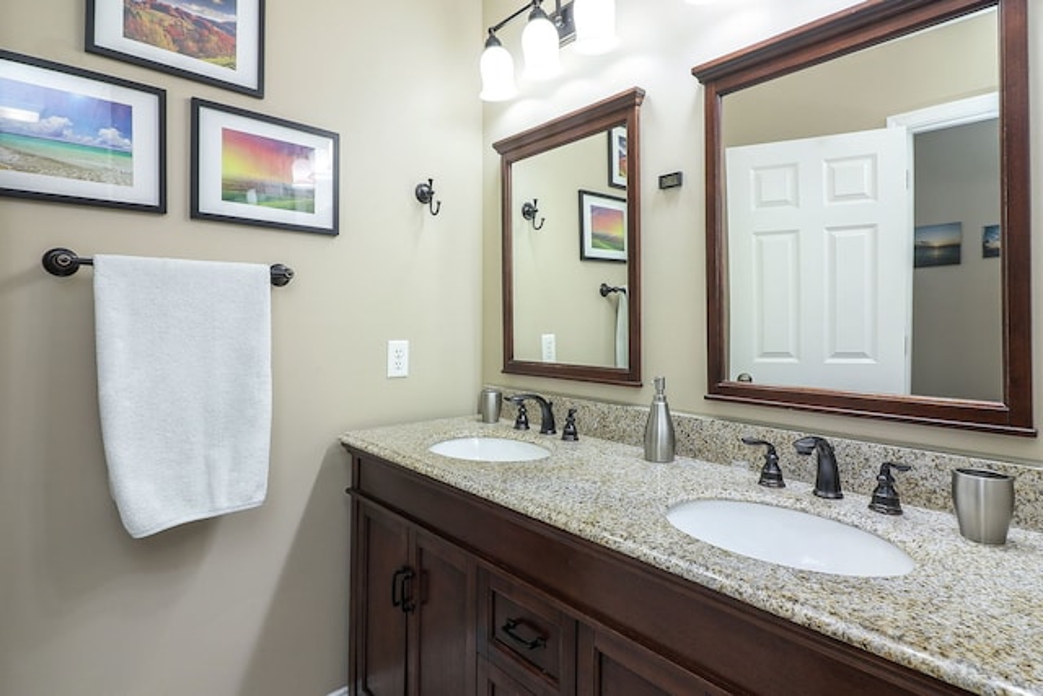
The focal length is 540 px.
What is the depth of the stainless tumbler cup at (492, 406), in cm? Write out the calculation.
Edge pixels: (490, 388), (490, 423)
Real size ≈ 12.2 cm
Apparent size = 423 - 388 = 35 px
Distance from the camera = focal length × real size / apparent size = 540 × 12.2 / 35 = 188.2 cm
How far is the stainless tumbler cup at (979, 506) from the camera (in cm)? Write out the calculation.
Edge pixels: (982, 469), (983, 544)
Real size ≈ 11.6 cm
Apparent size = √((983 - 982)² + (544 - 469)²) = 75 px
Distance from the camera = focal length × real size / apparent size = 540 × 11.6 / 75 = 83.5 cm
